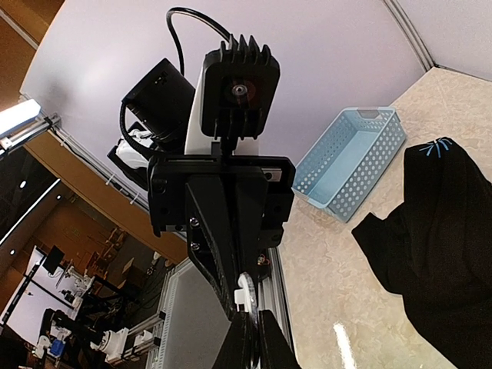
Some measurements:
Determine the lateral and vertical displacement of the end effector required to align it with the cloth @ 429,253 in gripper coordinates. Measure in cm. right by 23.4 / down by 10.8
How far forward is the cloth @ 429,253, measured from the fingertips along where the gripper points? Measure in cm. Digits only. 14.9
